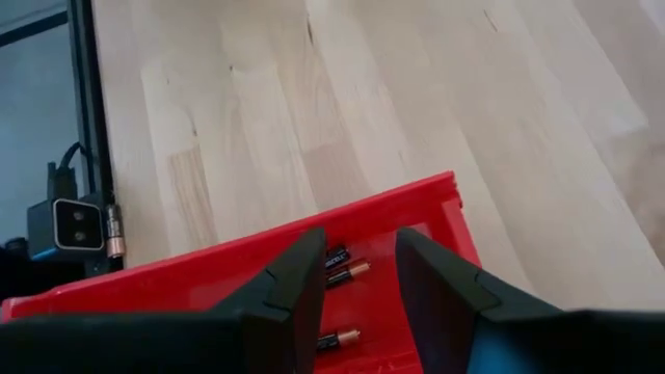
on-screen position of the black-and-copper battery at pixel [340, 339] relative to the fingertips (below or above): below
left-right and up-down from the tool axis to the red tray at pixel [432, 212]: right: 6.5cm, down: 5.0cm
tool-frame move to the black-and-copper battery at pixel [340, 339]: left: 0.4cm, down: 14.7cm, forward: 10.8cm
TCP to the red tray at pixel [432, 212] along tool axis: 13.2cm
